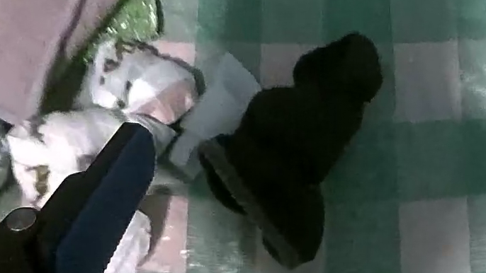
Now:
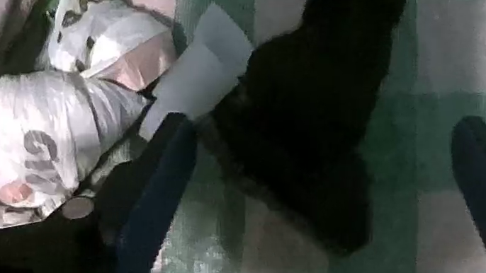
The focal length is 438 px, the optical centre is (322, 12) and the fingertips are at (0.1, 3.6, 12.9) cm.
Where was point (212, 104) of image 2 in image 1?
[224, 133]
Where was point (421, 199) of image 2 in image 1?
[401, 208]
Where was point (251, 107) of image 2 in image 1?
[253, 137]
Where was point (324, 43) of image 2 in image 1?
[318, 83]
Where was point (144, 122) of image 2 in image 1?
[173, 149]
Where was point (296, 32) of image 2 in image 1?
[295, 75]
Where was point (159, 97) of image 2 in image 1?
[185, 129]
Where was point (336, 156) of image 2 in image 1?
[329, 173]
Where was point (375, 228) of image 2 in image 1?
[364, 232]
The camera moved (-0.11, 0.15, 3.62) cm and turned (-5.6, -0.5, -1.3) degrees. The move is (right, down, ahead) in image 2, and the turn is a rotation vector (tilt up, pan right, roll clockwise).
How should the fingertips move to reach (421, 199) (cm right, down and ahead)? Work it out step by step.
Match in image 1: (401, 208)
Lens distortion: too large to triangulate
Depth by eye ≈ 14.0 cm
Right of the camera ≈ 3.5 cm
Down from the camera ≈ 6.5 cm
From the fingertips = (right, down, depth) - fingertips = (3.5, 6.5, 14.0) - (0.1, 3.6, 12.9) = (3.4, 2.9, 1.1) cm
If I closed now, would that point be between the fingertips? no
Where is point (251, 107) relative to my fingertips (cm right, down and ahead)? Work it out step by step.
Match in image 1: (253, 137)
Lens distortion: too large to triangulate
Depth by eye ≈ 13.8 cm
Right of the camera = (x - centre x) × depth / focal length = (251 - 322) × 13.8 / 438 = -2.2 cm
Down from the camera = (y - centre y) × depth / focal length = (107 - 12) × 13.8 / 438 = 3.0 cm
From the fingertips = (right, down, depth) - fingertips = (-2.2, 3.0, 13.8) - (0.1, 3.6, 12.9) = (-2.3, -0.6, 0.9) cm
If I closed now, would that point be between the fingertips? maybe
